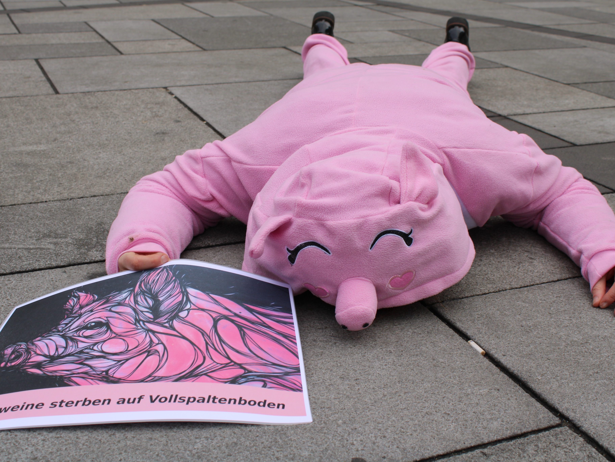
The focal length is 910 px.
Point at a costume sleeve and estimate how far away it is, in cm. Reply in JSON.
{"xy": [177, 205], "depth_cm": 168.1}
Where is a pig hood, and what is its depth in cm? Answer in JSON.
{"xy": [360, 230], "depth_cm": 138.2}
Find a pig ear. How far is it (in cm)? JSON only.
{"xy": [416, 176], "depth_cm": 141.7}
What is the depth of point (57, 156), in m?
2.105
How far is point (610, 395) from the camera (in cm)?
137.0
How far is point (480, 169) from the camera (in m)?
1.588
